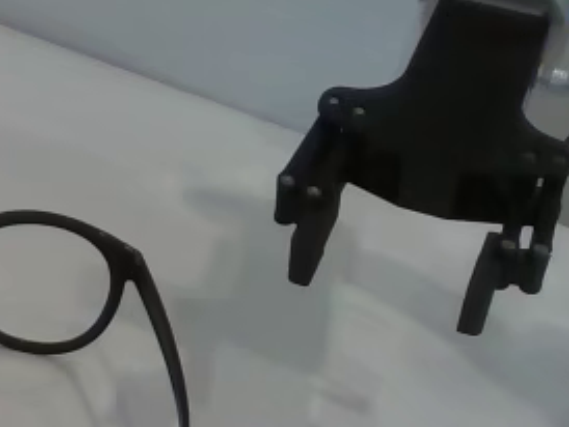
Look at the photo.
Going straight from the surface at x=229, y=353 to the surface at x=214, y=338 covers twelve millimetres.
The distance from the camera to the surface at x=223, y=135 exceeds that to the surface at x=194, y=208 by one hundred forty-four millimetres.
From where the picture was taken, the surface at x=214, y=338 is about five hundred thirty-three millimetres away.
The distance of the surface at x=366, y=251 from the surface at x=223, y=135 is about one hundred sixty-eight millimetres.
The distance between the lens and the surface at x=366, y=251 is six hundred ninety-eight millimetres.
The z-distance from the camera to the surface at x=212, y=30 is eight hundred seventy-nine millimetres.
